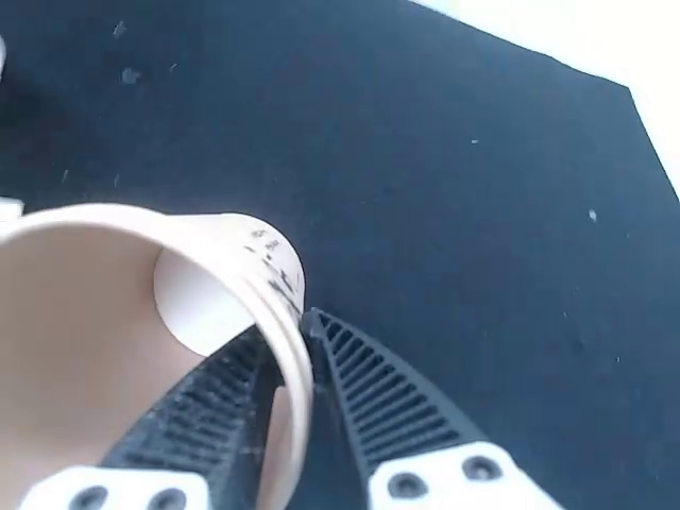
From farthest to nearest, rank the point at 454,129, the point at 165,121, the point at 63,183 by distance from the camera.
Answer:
the point at 454,129
the point at 165,121
the point at 63,183

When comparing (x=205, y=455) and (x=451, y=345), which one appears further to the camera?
(x=451, y=345)

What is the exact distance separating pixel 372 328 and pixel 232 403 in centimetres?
17.3

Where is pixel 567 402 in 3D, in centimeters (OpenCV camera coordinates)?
(14.4, 9.4, 29.8)

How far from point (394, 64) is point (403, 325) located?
215 mm

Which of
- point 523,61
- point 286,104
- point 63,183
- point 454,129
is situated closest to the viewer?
point 63,183

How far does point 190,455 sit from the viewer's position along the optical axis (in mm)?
83

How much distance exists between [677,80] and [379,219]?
41.0 centimetres

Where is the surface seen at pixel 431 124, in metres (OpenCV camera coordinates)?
(0.073, -0.093, 0.363)

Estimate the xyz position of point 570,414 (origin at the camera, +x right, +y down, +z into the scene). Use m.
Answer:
(0.143, 0.101, 0.294)

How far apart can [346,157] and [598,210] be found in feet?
0.762

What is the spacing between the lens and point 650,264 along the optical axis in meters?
0.400

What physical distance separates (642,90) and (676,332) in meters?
0.273

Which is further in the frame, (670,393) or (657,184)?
(657,184)

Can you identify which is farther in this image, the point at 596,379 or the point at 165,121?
the point at 596,379

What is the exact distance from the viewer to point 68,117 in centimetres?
24.2

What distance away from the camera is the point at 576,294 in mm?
345

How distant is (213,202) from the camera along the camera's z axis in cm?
25.5

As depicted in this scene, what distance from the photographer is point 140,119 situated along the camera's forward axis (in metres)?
0.259

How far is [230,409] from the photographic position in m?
0.094

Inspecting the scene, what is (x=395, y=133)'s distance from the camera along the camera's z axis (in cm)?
34.1

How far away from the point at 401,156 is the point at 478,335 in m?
0.129

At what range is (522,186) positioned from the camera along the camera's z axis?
1.231 feet
